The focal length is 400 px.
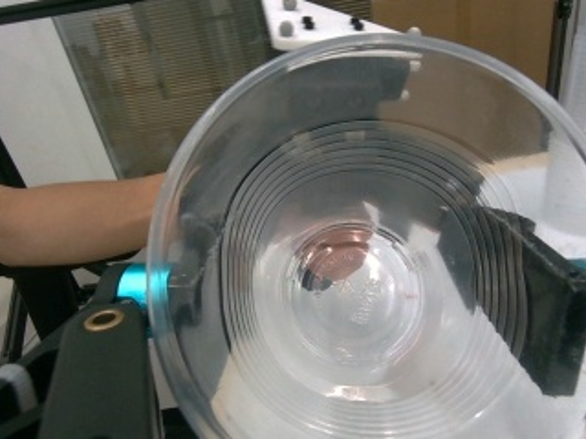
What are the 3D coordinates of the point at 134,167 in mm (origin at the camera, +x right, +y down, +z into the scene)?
(-1113, -369, 2883)

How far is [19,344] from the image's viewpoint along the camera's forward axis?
1397 millimetres

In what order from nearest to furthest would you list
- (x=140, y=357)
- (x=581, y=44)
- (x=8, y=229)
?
(x=140, y=357) < (x=581, y=44) < (x=8, y=229)

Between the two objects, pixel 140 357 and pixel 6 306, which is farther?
pixel 6 306

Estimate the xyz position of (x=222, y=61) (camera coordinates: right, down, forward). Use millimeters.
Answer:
(-448, -1018, 2583)

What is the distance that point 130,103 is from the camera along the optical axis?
271.5cm

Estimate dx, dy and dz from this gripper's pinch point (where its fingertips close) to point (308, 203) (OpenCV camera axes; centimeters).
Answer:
(-1.1, -1.1, 1.3)

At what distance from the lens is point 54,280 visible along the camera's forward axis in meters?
0.49

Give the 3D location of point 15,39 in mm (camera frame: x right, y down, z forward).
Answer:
(-1679, -1097, 2511)

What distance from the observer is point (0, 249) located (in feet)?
1.33

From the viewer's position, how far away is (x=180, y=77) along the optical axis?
2631 mm

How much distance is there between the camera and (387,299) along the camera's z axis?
0.11 meters

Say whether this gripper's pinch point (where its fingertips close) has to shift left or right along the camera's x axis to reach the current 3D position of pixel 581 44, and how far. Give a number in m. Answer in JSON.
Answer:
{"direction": "right", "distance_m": 0.221}

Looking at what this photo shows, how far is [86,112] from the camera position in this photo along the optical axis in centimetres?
274.6

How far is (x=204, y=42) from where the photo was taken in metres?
2.53

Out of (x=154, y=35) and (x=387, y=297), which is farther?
(x=154, y=35)

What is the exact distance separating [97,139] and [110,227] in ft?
9.00

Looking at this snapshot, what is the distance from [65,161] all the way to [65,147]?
0.10 meters

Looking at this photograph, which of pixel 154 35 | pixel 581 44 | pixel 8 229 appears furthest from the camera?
pixel 154 35

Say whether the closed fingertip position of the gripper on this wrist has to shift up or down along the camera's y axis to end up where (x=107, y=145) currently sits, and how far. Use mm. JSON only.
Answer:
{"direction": "up", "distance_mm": 520}

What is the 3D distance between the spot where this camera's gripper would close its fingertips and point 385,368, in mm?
35

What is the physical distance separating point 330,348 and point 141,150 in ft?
9.76

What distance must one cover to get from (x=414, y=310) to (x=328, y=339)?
25mm

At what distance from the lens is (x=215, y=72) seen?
2.61m

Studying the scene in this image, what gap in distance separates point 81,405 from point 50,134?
322.2 cm

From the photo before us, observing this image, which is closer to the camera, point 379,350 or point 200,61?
point 379,350

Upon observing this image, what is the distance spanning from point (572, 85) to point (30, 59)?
3.06m
